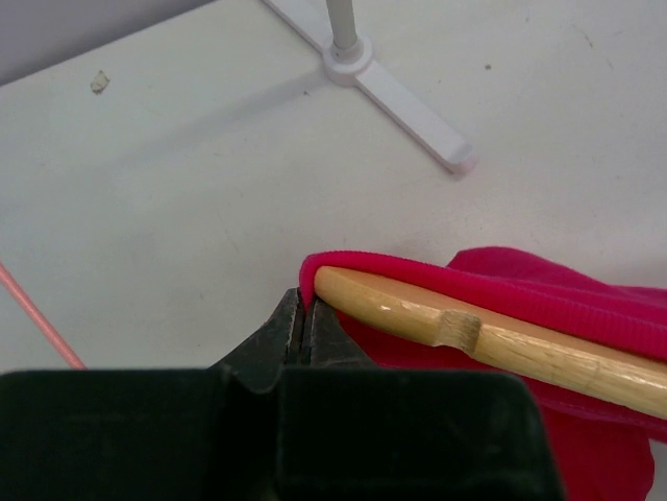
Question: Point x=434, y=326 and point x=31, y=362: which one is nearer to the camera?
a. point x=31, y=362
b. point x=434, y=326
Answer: b.

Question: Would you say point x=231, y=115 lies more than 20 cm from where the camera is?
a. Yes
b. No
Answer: a.

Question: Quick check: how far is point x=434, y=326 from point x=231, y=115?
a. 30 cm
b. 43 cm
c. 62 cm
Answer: b.

